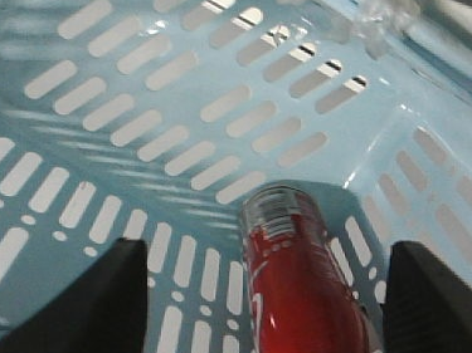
[request] In order to align with the basket at pixel (176, 59), should the arm translate left or right?
[reply] Left, I think.
[request] In the approach direction, what's the distance between the fingertips and the basket at pixel (176, 59)?
[reply] Looks like 26.9 cm.
